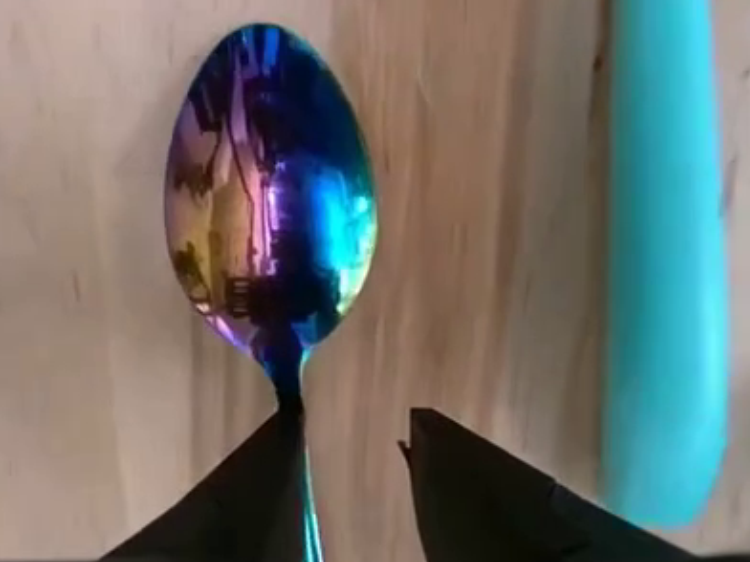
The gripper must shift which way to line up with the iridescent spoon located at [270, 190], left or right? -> left
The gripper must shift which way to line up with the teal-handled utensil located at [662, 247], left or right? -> right
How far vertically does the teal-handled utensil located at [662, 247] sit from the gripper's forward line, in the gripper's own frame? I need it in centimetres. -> up by 3.1 centimeters
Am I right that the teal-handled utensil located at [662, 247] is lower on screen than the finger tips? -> no
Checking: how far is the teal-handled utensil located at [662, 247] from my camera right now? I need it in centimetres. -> about 10.4 centimeters
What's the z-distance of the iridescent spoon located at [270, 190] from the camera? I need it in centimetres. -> about 9.9 centimeters
